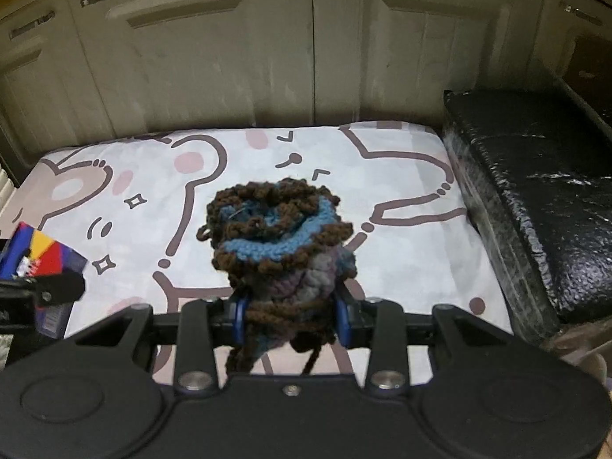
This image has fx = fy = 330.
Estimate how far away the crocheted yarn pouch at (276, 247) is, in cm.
13.2
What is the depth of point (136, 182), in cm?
42.8
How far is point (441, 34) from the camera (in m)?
0.38
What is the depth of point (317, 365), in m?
0.26
